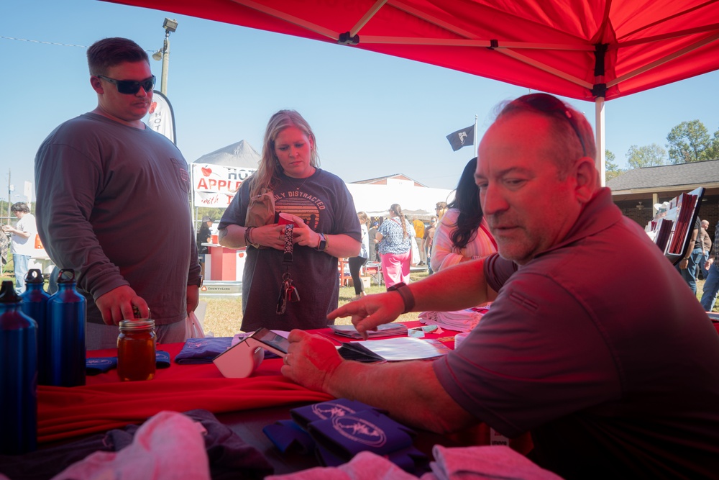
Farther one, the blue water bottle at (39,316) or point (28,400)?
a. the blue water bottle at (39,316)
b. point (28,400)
a
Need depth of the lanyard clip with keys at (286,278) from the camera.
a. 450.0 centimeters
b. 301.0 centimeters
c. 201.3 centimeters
c
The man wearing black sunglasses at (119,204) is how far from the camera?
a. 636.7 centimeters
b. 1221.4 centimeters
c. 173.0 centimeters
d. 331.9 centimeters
c
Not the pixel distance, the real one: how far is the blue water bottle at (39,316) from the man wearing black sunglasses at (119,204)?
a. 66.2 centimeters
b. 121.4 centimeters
a
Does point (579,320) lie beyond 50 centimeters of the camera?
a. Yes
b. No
a
